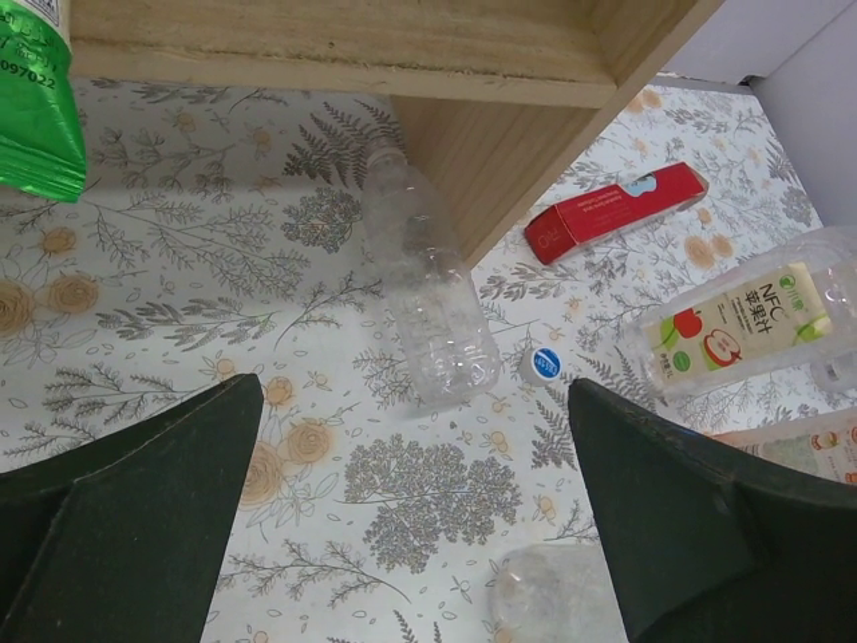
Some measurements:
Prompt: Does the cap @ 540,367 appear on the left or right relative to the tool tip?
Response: Right.

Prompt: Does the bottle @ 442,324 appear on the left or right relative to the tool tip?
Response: Right.

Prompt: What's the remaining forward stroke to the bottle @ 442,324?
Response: 0.168 m.

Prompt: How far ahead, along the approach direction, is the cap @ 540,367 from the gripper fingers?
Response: 0.159 m.

